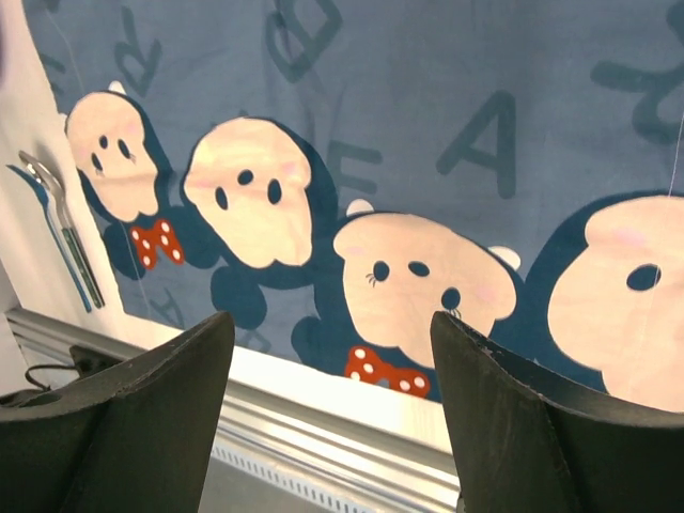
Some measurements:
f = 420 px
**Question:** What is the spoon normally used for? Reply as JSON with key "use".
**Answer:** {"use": "eating or stirring food"}

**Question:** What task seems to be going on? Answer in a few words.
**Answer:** Possibly setting a table

**Question:** What distance separates the placemat @ 428,107 from the camera? Roughly is fine. Reply in plain English.
**Answer:** Close to 26 centimeters.

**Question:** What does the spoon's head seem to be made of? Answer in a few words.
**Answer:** Shiny metal

**Question:** Find the depth of the spoon @ 67,229. Roughly is fine. Reply in plain English.
**Answer:** About 52 centimeters from the camera.

